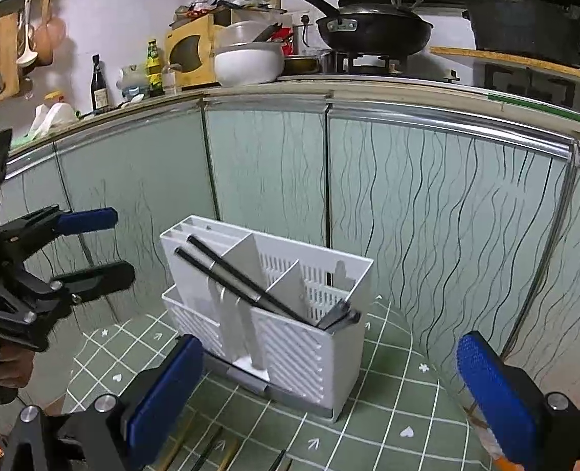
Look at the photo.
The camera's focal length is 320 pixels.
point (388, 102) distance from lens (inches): 19.2
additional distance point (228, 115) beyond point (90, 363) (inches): 15.4
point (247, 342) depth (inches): 12.2
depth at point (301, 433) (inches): 12.0
